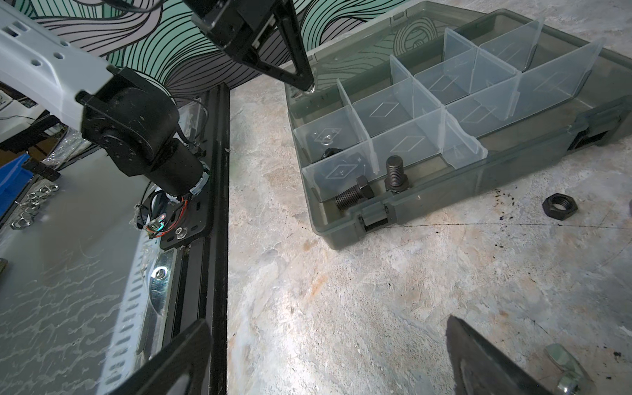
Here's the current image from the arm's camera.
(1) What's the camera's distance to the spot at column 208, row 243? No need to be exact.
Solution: 31 cm
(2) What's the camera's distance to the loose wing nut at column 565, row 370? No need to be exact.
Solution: 14 cm
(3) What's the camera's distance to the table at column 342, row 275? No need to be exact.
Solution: 22 cm
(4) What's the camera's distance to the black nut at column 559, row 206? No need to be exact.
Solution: 19 cm
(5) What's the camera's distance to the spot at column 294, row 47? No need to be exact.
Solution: 21 cm
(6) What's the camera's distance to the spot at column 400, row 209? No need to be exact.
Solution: 20 cm
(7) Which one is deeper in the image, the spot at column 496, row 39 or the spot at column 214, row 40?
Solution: the spot at column 496, row 39
